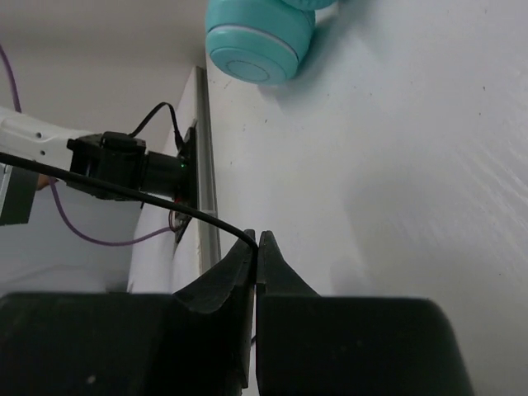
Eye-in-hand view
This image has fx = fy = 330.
Operator: how far the headphones from gripper fingers
(in cm) Tell me briefly.
Robot: The headphones lies roughly 13.1 centimetres from the fingertips.
